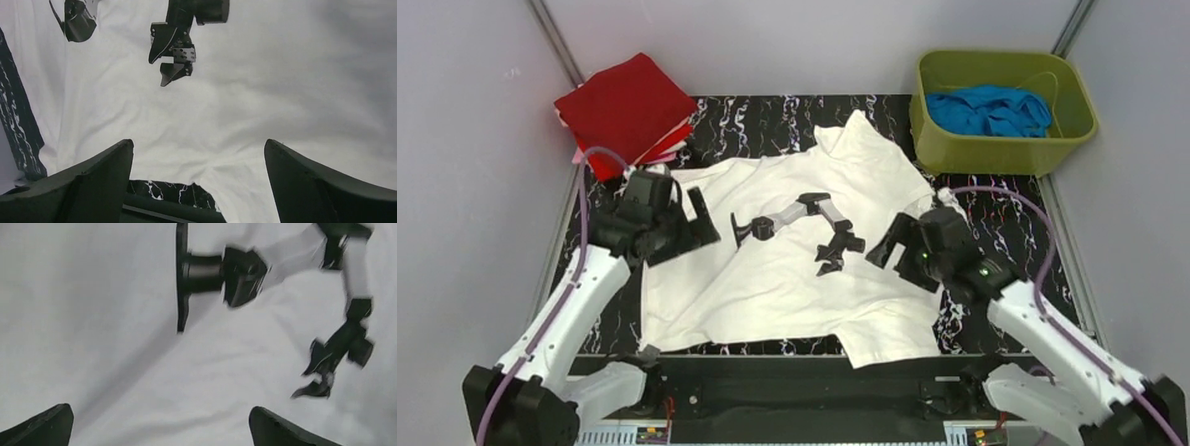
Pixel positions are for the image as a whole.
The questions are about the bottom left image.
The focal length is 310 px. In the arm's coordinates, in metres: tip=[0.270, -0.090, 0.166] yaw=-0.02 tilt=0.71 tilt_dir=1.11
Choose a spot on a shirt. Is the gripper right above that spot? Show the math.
Shirt: at (67, 298)
Going straight down, the gripper lands at: (104, 357)
Error right in the picture ≈ -0.030 m
Error up in the picture ≈ 0.052 m
Picture right, in the arm's axes = (cos(yaw), sin(yaw)) = (cos(-0.02), sin(-0.02)) = (1.000, -0.020)
Picture up, in the arm's axes = (-sin(yaw), cos(yaw)) = (0.020, 1.000)
Move = error right * picture right + error up * picture up = -0.030 * (1.000, -0.020) + 0.052 * (0.020, 1.000) = (-0.029, 0.053) m
New position = tip + move = (0.270, -0.090) + (-0.029, 0.053) = (0.241, -0.037) m
Distance to move = sqrt((-0.029)^2 + 0.053^2) = 0.060 m
Lined up (within 0.02 m)? 0.060 >= 0.02, so no
